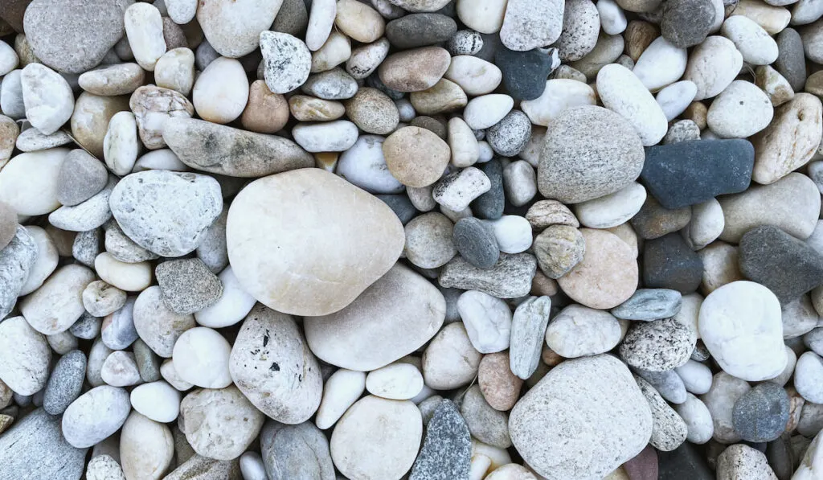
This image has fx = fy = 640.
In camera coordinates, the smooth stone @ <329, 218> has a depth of 275 millimetres.
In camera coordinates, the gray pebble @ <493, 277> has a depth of 294 millimetres.
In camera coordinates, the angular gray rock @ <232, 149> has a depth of 271 millimetres.
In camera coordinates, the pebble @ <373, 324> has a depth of 296 millimetres.
